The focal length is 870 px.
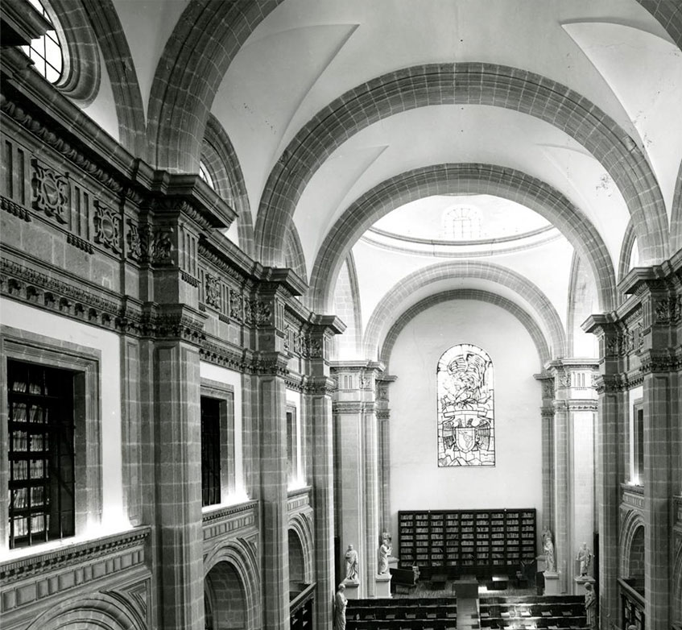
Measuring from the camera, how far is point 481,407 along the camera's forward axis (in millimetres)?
37438

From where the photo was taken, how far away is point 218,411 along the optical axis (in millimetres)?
15172

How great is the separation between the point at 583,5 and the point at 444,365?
82.3 ft

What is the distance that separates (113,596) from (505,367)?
1143 inches

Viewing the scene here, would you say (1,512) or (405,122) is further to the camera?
(405,122)

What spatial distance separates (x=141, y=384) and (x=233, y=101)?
571cm

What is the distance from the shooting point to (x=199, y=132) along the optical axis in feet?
39.1

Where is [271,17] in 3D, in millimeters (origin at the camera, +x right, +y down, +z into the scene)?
(-1062, -4562, 13320)

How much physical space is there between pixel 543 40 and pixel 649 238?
4226 millimetres

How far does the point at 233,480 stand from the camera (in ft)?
50.9

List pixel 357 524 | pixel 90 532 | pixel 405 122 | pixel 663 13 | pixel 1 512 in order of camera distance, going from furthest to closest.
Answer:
1. pixel 357 524
2. pixel 405 122
3. pixel 663 13
4. pixel 90 532
5. pixel 1 512

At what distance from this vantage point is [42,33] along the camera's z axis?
23.6 feet

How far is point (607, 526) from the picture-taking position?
68.0 ft

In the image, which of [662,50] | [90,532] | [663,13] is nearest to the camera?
[90,532]

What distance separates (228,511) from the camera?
1464 centimetres

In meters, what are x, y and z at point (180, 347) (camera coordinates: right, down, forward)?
(-2.10, 0.43, 11.38)

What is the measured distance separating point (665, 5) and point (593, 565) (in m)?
20.2

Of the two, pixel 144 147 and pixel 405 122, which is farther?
pixel 405 122

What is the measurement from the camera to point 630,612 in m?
19.5

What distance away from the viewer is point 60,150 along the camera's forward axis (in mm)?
9023

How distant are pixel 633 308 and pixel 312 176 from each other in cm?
747

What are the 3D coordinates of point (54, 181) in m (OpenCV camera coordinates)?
(-2.98, -1.39, 9.03)

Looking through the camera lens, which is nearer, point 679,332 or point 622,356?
point 679,332
